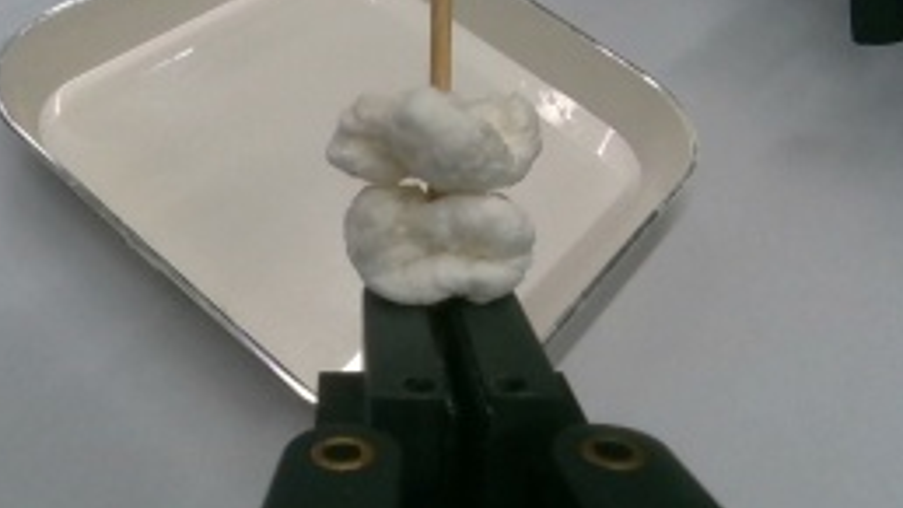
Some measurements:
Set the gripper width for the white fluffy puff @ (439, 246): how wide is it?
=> 1.3 centimetres
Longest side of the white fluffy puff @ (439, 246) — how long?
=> 2.4 centimetres
